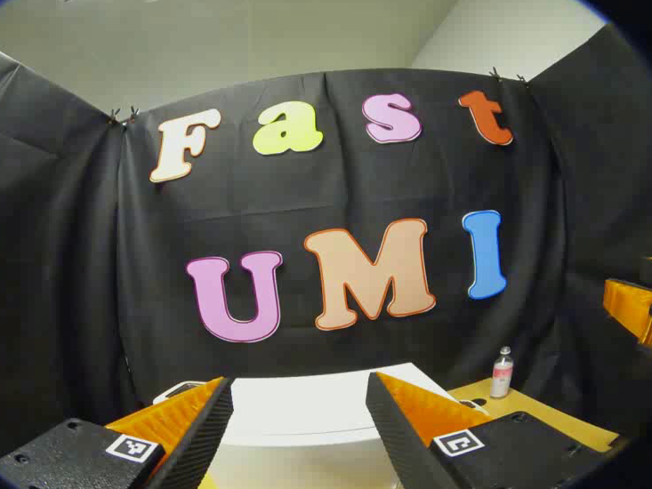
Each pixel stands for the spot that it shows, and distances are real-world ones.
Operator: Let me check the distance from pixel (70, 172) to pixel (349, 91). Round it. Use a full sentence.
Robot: The actual distance between pixel (70, 172) and pixel (349, 91) is close to 101 cm.
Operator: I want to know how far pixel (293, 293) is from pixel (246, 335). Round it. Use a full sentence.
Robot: The vector from pixel (293, 293) to pixel (246, 335) has a length of 20 cm.
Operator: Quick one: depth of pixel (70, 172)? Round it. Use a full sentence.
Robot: Pixel (70, 172) sits 61 cm from the camera.
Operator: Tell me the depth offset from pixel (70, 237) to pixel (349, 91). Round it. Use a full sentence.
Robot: With pixel (70, 237) set to zero depth, pixel (349, 91) sits at 28 cm.
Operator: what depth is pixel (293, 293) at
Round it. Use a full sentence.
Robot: Pixel (293, 293) has a depth from the camera of 78 cm.
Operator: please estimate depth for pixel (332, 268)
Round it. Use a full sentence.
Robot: The depth of pixel (332, 268) is 78 cm.
